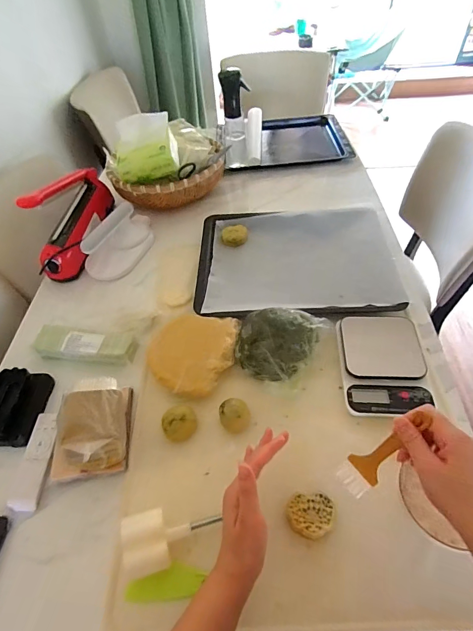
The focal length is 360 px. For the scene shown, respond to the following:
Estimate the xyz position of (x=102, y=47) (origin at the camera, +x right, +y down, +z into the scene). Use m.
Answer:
(-0.589, -1.178, 1.575)

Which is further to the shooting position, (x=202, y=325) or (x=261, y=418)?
(x=202, y=325)

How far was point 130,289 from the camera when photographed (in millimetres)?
746

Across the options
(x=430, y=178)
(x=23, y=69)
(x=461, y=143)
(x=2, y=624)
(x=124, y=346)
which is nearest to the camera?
(x=2, y=624)

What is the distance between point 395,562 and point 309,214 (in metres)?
0.68

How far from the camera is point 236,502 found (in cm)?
38.9

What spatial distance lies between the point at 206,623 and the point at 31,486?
31.9cm

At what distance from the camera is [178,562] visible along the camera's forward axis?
440 millimetres

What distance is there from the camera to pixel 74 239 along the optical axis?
2.613 feet

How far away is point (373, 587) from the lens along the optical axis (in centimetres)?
42.5

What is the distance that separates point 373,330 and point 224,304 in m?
0.27

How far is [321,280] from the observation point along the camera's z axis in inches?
28.62

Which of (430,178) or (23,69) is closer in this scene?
(430,178)

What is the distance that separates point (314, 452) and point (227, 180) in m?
0.78

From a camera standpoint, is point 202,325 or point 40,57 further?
point 40,57

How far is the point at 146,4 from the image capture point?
1.46 meters

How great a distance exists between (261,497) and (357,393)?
20.8cm

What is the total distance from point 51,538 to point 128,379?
23.7cm

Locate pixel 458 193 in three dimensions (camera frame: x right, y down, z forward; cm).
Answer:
(60.6, -33.2, 97.8)

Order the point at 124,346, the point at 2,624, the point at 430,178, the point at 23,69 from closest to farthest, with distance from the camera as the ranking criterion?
1. the point at 2,624
2. the point at 124,346
3. the point at 430,178
4. the point at 23,69

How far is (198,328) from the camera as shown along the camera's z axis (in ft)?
2.08

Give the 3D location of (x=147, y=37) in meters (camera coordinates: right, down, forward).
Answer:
(-0.381, -1.196, 1.544)

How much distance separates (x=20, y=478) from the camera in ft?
1.70
